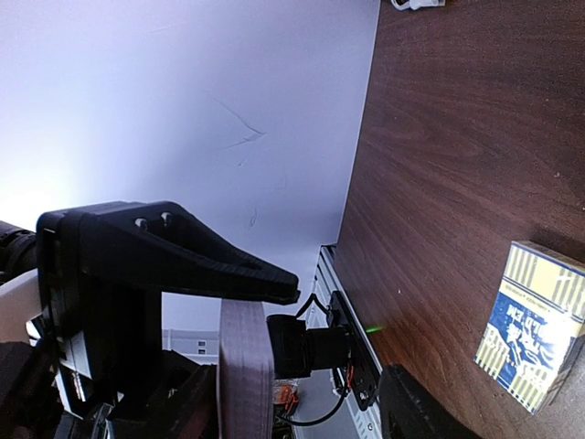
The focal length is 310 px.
**Question:** Which side of the fingers is the deck near (245, 366) on, and how far over, in mm? Leave out the unit. Count right as positive.
**Answer:** -15

**Question:** Determine the vertical component, in the gripper camera image, of the deck near (245, 366)'s offset from the gripper's pointing line. [mm] Leave out the unit. Use signs: + is down.
**Answer:** -24

